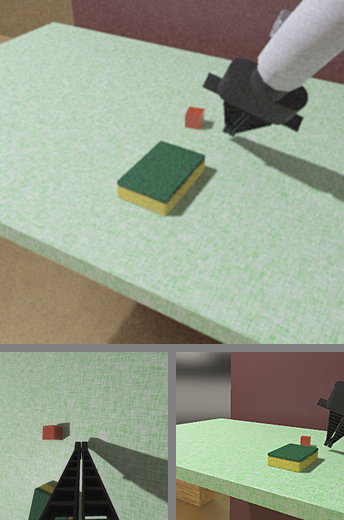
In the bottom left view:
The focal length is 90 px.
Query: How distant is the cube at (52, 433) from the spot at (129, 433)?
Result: 0.125 m.
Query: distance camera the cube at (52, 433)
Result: 0.162 m.
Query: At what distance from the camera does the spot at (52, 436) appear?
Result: 0.161 m.
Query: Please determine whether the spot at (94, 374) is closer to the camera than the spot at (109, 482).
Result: No.
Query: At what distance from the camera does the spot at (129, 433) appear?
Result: 0.143 m.
